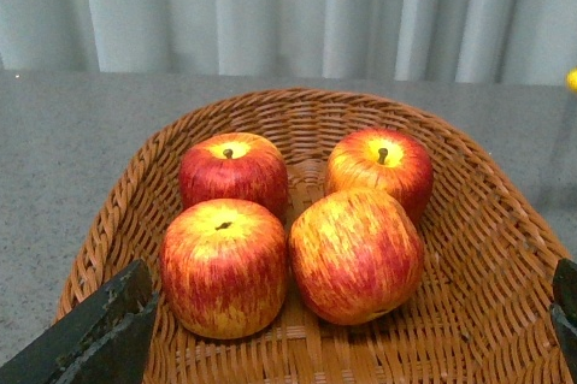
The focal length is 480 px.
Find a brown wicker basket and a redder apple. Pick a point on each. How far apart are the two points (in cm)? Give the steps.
Brown wicker basket: pixel (460, 368), depth ≈ 24.1 cm
Redder apple: pixel (224, 248), depth ≈ 22.9 cm
Difference across the image ≈ 13.3 cm
Depth difference = 24.1 − 22.9 = 1.2 cm
Distance = √(difference across the image² + depth difference²) = √(13.3² + 1.2²) = 13.4 cm
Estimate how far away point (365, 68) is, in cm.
66.5
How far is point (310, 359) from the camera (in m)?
0.246
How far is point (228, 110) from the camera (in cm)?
39.6
